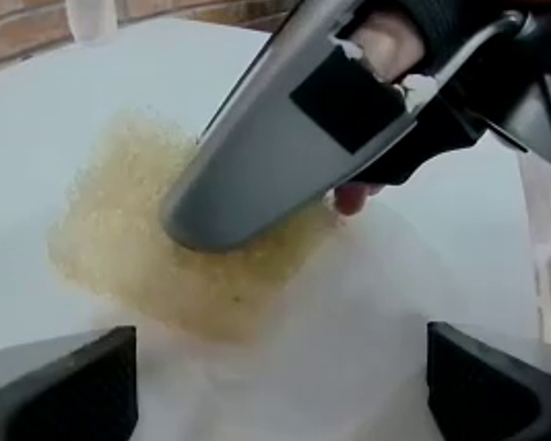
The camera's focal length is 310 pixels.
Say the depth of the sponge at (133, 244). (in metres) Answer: ~0.112 m
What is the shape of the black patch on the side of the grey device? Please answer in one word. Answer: Rectangular
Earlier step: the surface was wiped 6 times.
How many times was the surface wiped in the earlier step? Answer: The surface was wiped 6 times in the earlier step.
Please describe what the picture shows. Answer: The picture shows a grey and black device held over a yellowish, porous, sponge-like object on a white surface, with brickwork in the background and two dark gripper tips at the lower edge.
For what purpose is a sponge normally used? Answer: A sponge is normally used for wiping and cleaning surfaces or dishes.
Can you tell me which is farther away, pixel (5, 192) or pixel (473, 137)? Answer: Pixel (5, 192)
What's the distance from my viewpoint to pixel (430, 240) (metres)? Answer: ~0.161 m
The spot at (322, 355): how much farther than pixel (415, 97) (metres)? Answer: ~0.044 m
